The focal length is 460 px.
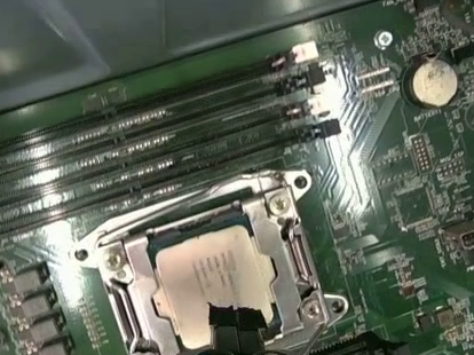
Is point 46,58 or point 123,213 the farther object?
point 123,213

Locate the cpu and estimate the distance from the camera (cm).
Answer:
(208, 276), 18.3 cm

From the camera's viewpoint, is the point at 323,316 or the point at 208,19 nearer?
the point at 208,19

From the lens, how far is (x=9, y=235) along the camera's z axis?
17.5 centimetres

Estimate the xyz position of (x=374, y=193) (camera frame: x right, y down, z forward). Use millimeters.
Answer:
(59, 7, 200)

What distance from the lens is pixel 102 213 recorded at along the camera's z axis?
0.18m

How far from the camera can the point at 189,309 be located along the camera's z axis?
0.18 meters

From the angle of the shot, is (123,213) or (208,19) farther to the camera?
(123,213)

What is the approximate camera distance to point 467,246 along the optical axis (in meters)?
0.19

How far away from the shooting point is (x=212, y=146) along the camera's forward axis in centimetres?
18.6

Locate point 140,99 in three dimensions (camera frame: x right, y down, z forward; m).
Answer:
(-0.039, -0.032, 0.180)

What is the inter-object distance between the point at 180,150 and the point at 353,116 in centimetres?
7.5

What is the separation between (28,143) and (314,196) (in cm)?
11.9

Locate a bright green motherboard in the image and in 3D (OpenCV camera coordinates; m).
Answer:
(416, 184), at (0.078, 0.003, 0.203)

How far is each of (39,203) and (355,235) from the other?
133 millimetres

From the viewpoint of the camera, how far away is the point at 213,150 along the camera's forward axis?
186 millimetres

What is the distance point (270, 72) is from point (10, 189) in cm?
11.4

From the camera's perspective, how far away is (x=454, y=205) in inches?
8.13

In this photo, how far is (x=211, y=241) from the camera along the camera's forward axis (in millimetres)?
182
